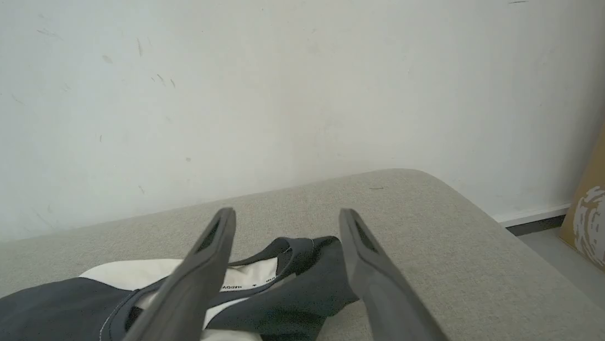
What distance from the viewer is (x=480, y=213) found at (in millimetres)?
366

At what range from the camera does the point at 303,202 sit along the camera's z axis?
416 millimetres

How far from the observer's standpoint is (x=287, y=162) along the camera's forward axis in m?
0.586

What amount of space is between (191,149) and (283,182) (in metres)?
0.206

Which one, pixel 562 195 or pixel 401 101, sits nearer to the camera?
pixel 401 101

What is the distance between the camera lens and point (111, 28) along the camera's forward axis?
43.9cm

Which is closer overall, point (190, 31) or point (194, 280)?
point (194, 280)

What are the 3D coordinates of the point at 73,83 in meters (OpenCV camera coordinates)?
(-0.415, -0.158, 0.468)

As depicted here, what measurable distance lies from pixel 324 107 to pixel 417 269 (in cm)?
35.5

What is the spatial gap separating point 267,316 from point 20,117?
0.627 metres

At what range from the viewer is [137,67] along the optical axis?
18.48 inches

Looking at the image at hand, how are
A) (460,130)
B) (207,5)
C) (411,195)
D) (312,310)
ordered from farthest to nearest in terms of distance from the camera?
(460,130) → (207,5) → (411,195) → (312,310)

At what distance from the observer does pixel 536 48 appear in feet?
1.736

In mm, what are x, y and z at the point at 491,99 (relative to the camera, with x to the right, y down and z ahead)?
(383, -143, 570)

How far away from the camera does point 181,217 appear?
16.76 inches

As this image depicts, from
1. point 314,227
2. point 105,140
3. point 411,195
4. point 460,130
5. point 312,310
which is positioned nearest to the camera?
point 312,310

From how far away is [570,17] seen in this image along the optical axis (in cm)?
50.8

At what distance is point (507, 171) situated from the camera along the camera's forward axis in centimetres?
65.6

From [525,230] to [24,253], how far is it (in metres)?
1.095

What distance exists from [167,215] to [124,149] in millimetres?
200

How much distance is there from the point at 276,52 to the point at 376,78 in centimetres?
19.3

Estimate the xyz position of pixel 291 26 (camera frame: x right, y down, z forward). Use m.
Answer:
(-0.019, -0.245, 0.472)

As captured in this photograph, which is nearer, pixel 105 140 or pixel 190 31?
pixel 190 31
